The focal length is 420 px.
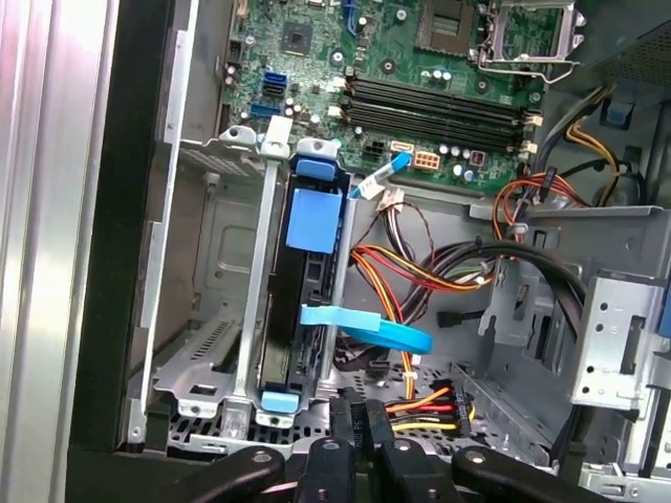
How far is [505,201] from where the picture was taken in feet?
1.030

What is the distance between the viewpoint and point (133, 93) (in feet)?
0.513

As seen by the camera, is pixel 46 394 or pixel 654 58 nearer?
pixel 46 394

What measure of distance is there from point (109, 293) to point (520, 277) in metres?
0.255

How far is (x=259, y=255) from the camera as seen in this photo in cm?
18.4

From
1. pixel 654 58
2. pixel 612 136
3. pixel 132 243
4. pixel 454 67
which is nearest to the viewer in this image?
pixel 132 243

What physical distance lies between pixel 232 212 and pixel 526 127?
0.237m

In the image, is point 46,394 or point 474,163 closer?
point 46,394

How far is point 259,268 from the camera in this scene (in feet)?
0.606

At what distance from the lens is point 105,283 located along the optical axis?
0.531 ft

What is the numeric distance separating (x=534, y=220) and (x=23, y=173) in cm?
39.5

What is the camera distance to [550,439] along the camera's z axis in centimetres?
24.3

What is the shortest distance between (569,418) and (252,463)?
0.605 feet

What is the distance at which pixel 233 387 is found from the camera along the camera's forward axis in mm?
195

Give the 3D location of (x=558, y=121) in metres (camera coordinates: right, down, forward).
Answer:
(0.181, -0.111, 0.333)

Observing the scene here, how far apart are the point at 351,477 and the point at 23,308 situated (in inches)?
5.89

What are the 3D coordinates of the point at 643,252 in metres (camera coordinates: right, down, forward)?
(0.153, -0.003, 0.204)

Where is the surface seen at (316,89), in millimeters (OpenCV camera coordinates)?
(-15, -126, 310)

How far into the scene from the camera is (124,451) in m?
0.171

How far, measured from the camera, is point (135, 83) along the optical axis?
0.513 ft

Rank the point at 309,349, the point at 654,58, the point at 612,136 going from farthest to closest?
the point at 612,136 > the point at 654,58 > the point at 309,349

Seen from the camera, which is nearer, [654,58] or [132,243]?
[132,243]

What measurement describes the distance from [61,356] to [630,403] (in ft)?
0.833
